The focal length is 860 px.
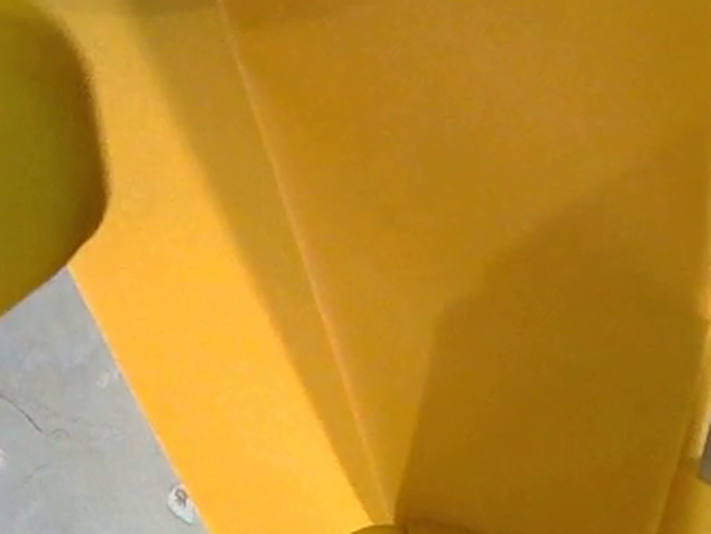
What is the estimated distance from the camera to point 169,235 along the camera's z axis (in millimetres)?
101

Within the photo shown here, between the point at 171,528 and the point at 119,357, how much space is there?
0.093ft

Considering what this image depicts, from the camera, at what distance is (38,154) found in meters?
0.053

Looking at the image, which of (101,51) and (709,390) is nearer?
(709,390)

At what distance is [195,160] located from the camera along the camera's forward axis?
0.307 feet

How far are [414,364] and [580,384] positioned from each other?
1.7 centimetres

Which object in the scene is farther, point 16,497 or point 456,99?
point 16,497

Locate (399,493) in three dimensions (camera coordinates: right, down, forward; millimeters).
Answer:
(5, 23, 88)

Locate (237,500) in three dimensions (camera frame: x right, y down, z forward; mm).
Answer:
(-15, 30, 112)

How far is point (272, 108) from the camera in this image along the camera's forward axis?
0.080 m

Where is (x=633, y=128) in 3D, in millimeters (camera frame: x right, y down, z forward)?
(19, -10, 59)

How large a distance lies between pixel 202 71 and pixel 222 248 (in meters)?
0.019

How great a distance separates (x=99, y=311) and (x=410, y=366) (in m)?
0.056

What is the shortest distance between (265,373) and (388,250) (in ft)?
0.092

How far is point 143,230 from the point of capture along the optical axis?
4.14 inches

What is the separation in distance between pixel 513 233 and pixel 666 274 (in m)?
0.013

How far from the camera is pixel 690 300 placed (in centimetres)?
6.1

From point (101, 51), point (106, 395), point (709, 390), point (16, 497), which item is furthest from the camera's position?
point (16, 497)

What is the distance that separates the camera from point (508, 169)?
66 millimetres

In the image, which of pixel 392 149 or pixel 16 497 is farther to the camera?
pixel 16 497

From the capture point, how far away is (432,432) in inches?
3.22

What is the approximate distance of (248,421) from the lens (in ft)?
0.341

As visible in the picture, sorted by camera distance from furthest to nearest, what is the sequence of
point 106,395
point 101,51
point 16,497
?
point 16,497
point 106,395
point 101,51
